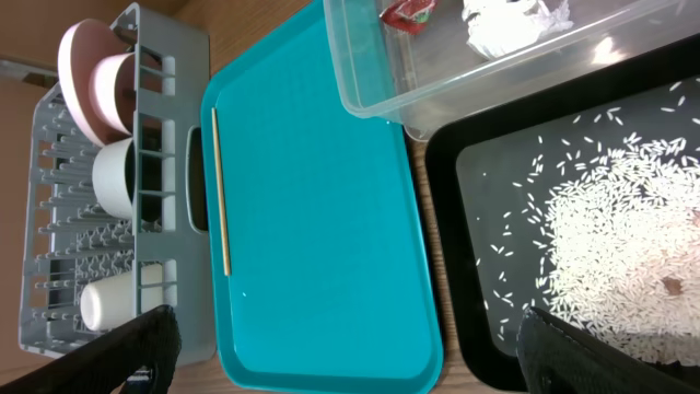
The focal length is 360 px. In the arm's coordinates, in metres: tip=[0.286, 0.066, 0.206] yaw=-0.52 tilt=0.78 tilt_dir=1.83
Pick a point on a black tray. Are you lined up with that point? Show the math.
Black tray: pixel (664, 66)
Going straight down, the gripper lands at: (507, 266)
Error right in the image ≈ 0.094 m
Error up in the image ≈ 0.122 m
Image right, in the arm's axes = (cos(yaw), sin(yaw)) = (cos(-0.52), sin(-0.52)) = (0.868, -0.497)
Image up, in the arm's axes = (-sin(yaw), cos(yaw)) = (0.497, 0.868)
Move = error right × image right + error up × image up = 0.094 × (0.868, -0.497) + 0.122 × (0.497, 0.868) = (0.142, 0.059) m
Goal = tip + move = (0.286, 0.066) + (0.142, 0.059) = (0.428, 0.125) m
Length of the move = √(0.142² + 0.059²) = 0.154 m
Lined up (within 0.02 m)? 0.154 ≥ 0.02, so no
